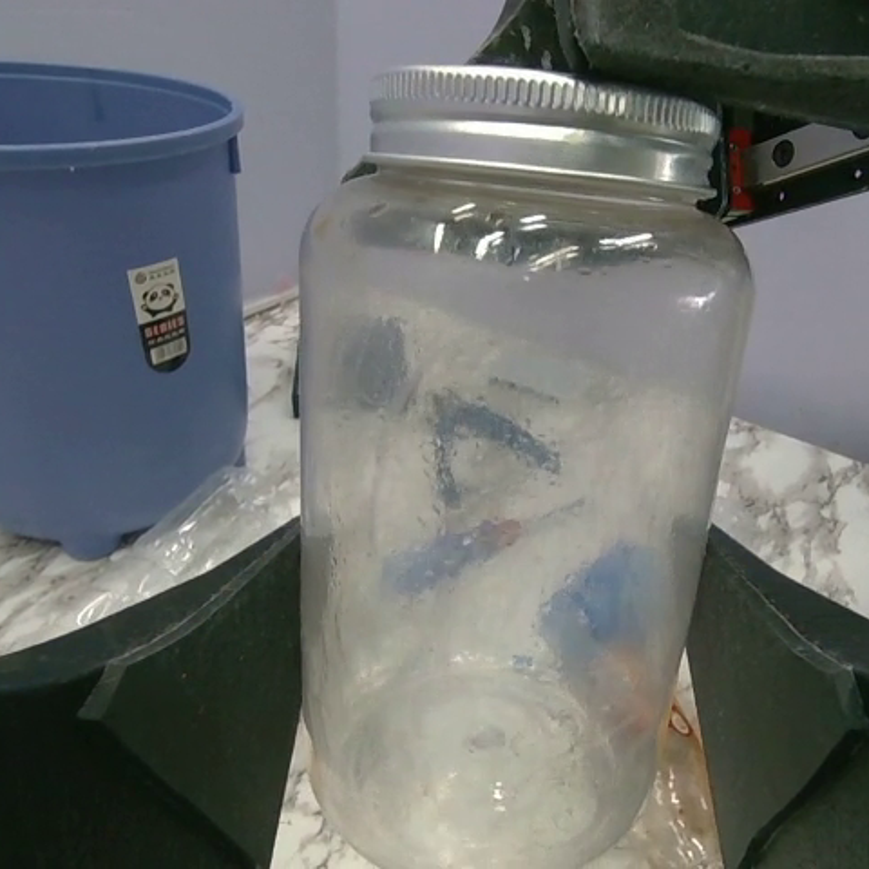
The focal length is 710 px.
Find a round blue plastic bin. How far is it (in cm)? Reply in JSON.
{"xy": [98, 402], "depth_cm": 42.2}
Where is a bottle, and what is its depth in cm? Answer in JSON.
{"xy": [524, 299], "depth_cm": 9.3}
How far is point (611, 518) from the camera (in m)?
0.106
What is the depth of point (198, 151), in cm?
39.6
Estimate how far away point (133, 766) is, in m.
0.075
